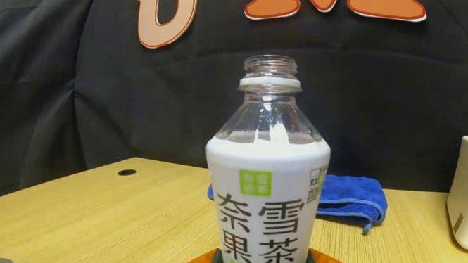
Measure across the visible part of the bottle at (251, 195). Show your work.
Actual size ≈ 4.7 cm
Endpoints: (214, 200), (321, 187)
Apparent size = sqrt((321 - 214)^2 + (200 - 187)^2) = 108 px
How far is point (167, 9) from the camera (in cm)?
45.5
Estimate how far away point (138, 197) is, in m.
0.38
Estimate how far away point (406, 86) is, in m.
0.31
